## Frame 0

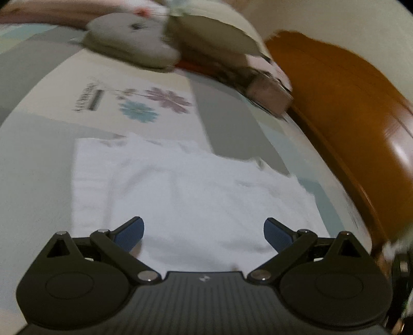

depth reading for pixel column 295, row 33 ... 46.7 inches
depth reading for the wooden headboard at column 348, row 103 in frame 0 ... 29.9 inches
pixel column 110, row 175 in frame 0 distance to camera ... 7.2 inches
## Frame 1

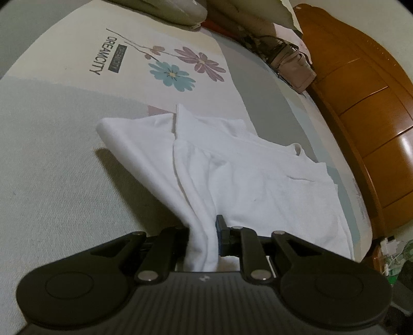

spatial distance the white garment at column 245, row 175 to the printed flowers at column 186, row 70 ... 7.7 inches
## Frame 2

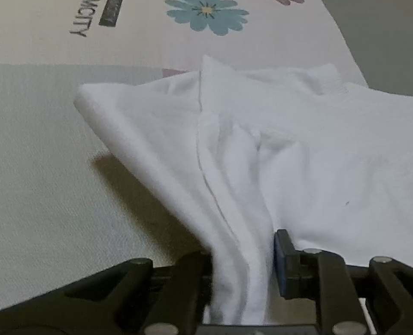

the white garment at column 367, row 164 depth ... 7.1 inches
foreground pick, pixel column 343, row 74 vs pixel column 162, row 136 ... pixel column 162, row 136
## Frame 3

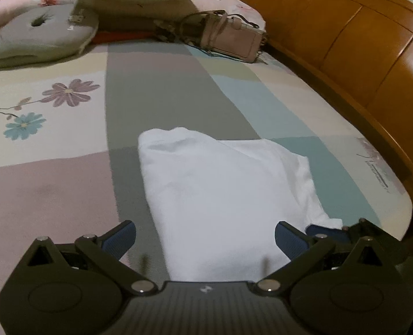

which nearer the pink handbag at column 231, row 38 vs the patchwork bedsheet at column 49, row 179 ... the patchwork bedsheet
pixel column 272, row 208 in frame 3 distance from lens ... 8.8 inches
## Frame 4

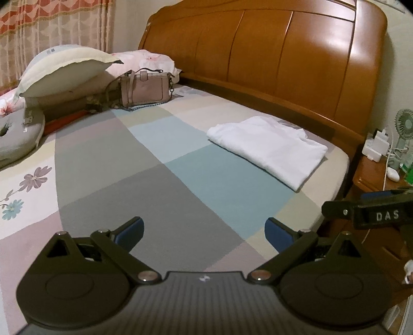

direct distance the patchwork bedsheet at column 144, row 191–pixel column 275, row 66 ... 25.3 inches
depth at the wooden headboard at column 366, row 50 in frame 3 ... 20.5 inches
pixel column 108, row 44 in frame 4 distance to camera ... 68.3 inches
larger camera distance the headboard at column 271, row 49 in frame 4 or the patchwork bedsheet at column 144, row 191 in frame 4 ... the headboard
